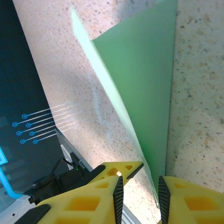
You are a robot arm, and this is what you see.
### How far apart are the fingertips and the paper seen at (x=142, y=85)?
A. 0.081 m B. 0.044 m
A.

